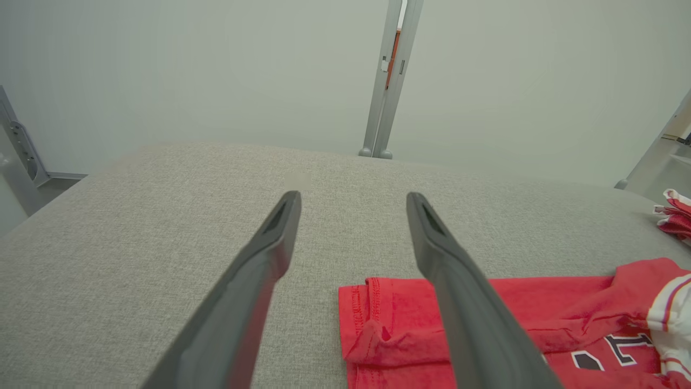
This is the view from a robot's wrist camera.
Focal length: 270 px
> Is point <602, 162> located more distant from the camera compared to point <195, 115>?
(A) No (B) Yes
B
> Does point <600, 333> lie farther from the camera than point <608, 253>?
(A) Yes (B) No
B
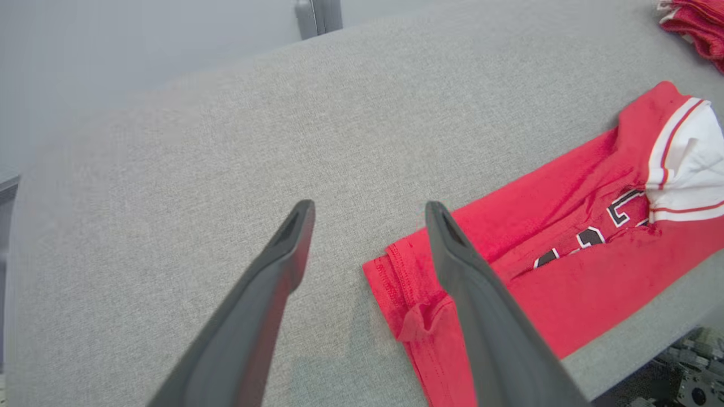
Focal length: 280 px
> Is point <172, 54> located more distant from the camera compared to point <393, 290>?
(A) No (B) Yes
B
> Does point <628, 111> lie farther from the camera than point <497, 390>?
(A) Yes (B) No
A
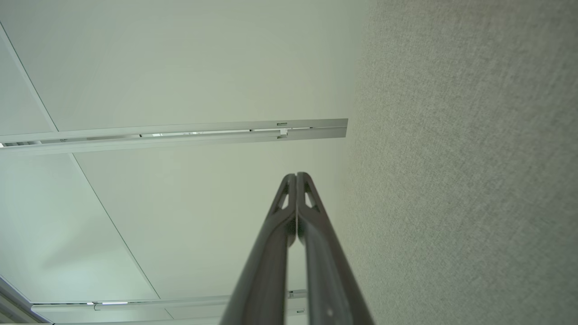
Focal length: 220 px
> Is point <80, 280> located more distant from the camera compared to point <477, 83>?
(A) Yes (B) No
A
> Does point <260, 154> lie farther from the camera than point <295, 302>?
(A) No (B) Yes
A
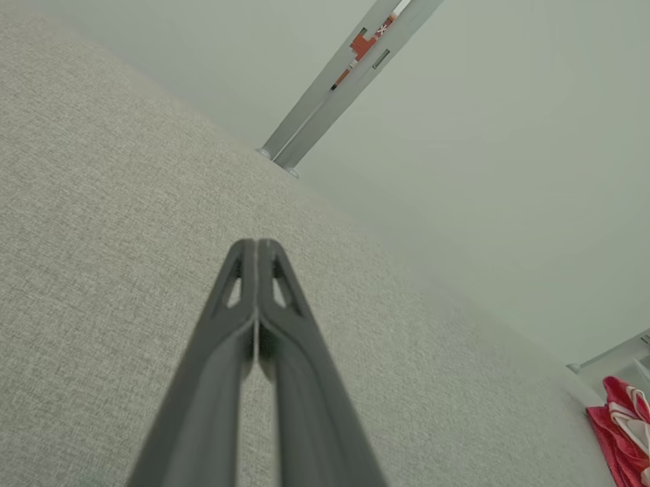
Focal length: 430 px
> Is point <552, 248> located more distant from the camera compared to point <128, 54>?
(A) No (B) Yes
B
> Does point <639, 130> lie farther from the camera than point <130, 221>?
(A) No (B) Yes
B
